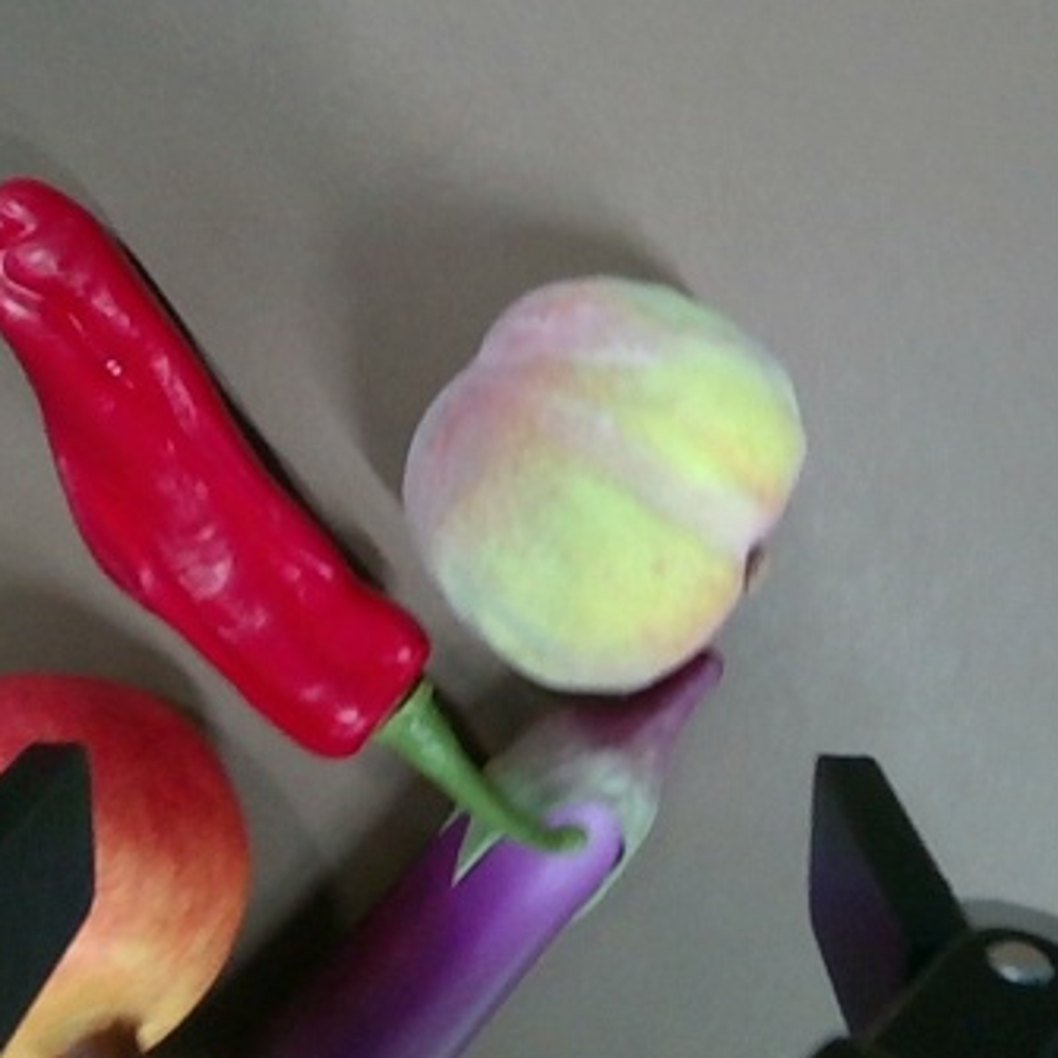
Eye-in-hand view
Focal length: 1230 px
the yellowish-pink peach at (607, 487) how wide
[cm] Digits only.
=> 6.5
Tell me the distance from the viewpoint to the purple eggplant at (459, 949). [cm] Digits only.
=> 26.2
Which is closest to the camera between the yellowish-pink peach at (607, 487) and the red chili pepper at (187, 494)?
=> yellowish-pink peach
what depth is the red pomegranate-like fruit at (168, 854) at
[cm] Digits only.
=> 22.9
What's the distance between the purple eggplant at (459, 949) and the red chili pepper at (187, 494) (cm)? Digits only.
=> 11.4
